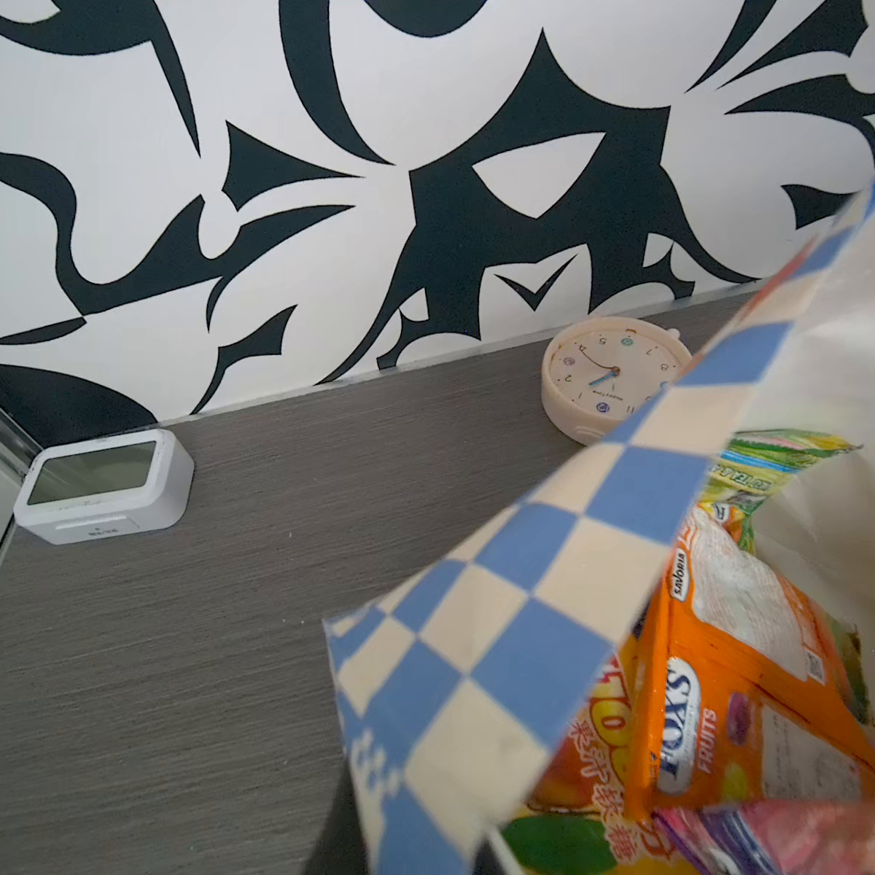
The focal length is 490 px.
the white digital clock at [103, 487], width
Measured across, the white digital clock at [103, 487] comes to 8.5cm.

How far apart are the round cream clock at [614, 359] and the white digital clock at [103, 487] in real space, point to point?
Going straight from the round cream clock at [614, 359] to the white digital clock at [103, 487] covers 46.4cm.

